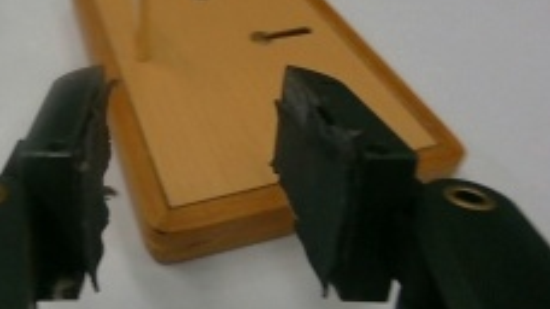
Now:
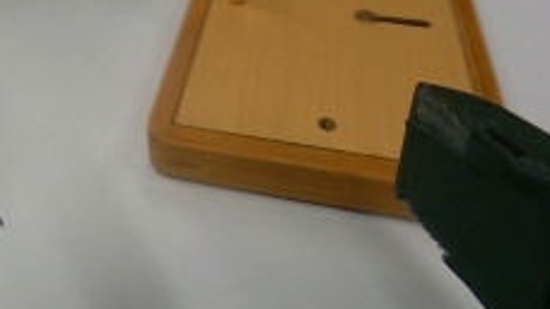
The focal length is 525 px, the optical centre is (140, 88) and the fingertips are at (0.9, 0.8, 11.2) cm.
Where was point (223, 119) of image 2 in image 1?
[212, 183]
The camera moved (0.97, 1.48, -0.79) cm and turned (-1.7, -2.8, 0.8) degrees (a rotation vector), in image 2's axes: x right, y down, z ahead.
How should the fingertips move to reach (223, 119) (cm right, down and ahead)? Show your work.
Match in image 1: (212, 183)
Lens distortion: small
Corrected for the turn = (212, 183) rotated by (1.7, 2.8, -0.8) degrees = (239, 166)
Parallax in y = 166 - 119 = 47 px
Pixels from centre = 166 - 88 = 78 px
Depth = (focal length × move down - pixels from centre × move ahead) / parallax = (525 × 1.48 - 78 × (-0.79)) / 47 = (777 - (-61.62)) / 47 = 838.62 / 47 = 17.8 cm
Right of the camera = (x - centre x) × depth / focal length = (223 - 140) × 17.8 / 525 = 2.8 cm
Down from the camera = (y - centre y) × depth / focal length = (119 - 88) × 17.8 / 525 = 1.1 cm
From the fingertips = (right, down, depth) - fingertips = (2.8, 1.1, 17.8) - (0.9, 0.8, 11.2) = (1.9, 0.3, 6.6) cm
Between the fingers? no
